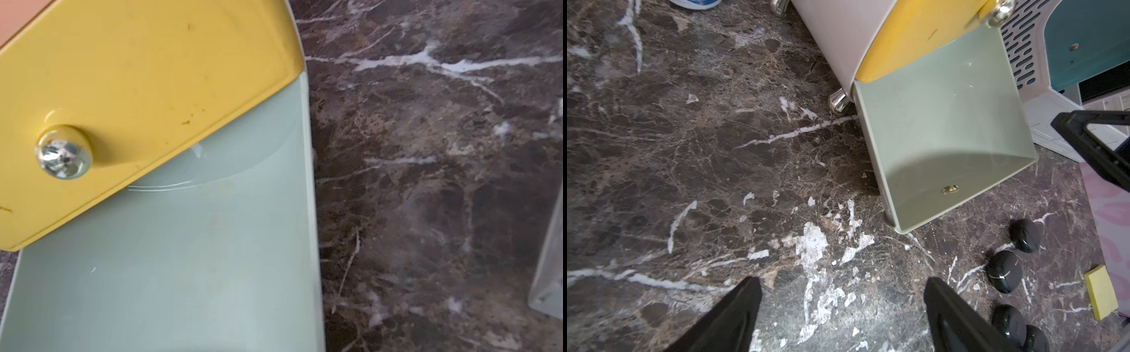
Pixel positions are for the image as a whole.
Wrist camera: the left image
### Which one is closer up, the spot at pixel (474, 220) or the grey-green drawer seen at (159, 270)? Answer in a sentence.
Of the spot at pixel (474, 220) and the grey-green drawer seen at (159, 270), the lower depth value goes to the spot at pixel (474, 220).

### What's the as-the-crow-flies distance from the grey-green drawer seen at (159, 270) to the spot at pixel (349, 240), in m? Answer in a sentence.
Measured in 3D, the distance from the grey-green drawer seen at (159, 270) to the spot at pixel (349, 240) is 0.134 meters.

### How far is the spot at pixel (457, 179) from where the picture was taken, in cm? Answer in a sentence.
From where the picture was taken, the spot at pixel (457, 179) is about 21.0 centimeters away.

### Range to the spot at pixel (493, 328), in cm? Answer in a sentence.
The camera is separated from the spot at pixel (493, 328) by 16.8 centimeters.

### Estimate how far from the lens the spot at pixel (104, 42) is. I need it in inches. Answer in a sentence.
The camera sees the spot at pixel (104, 42) at a depth of 4.7 inches.

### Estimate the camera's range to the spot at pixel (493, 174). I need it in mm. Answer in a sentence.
From where the picture was taken, the spot at pixel (493, 174) is about 202 millimeters away.

